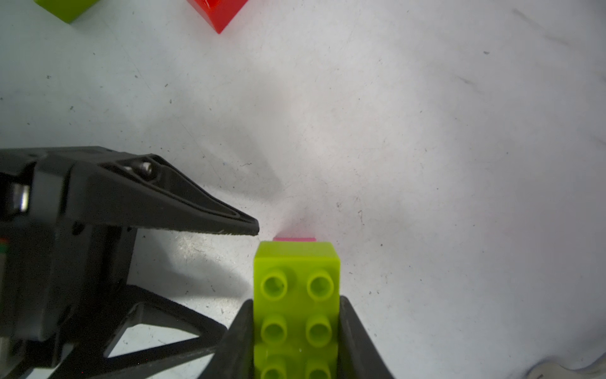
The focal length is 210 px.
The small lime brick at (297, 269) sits 3 inches from the camera.
